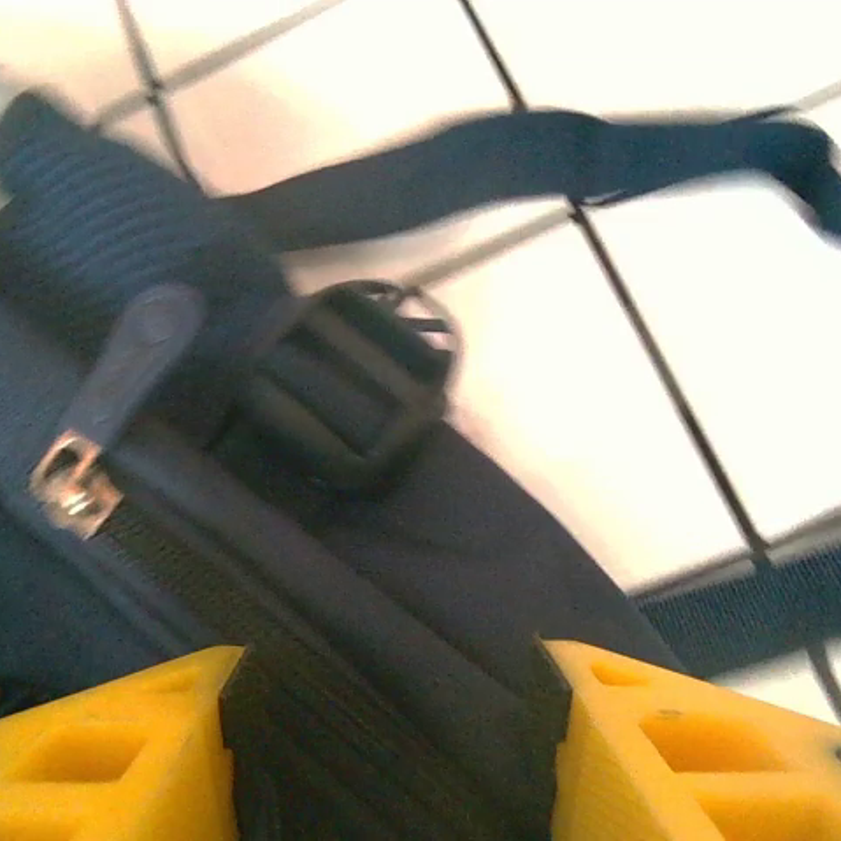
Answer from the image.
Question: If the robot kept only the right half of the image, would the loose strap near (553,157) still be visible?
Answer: yes

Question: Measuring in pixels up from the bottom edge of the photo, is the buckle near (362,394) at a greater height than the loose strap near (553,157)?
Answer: no

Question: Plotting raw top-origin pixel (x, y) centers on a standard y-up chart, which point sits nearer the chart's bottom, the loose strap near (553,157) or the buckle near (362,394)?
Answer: the loose strap

